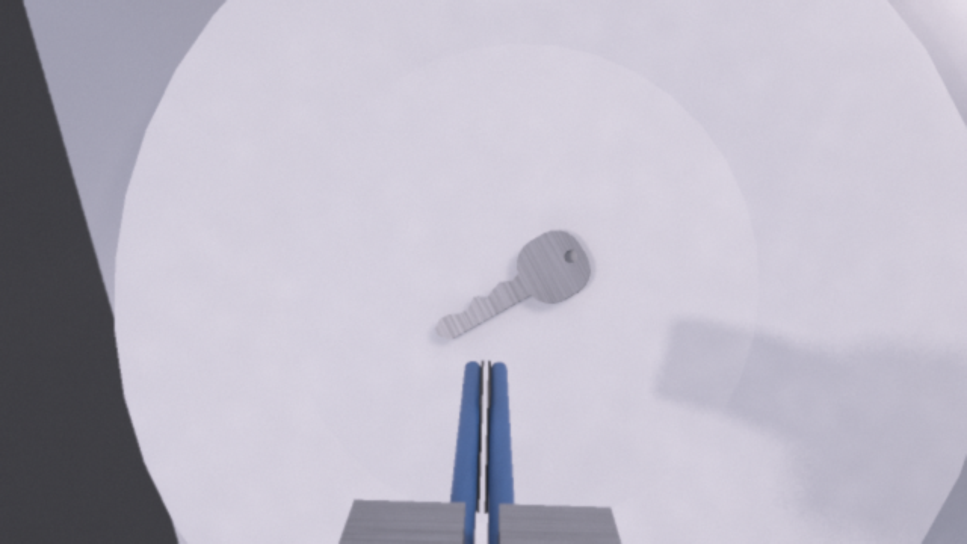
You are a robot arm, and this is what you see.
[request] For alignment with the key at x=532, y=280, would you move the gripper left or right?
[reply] right
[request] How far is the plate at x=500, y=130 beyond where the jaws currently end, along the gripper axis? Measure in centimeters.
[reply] 8.9 cm
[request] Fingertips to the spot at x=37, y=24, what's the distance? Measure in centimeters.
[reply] 24.6 cm
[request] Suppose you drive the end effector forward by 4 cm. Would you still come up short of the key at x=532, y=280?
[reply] yes
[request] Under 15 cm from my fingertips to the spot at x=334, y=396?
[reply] yes
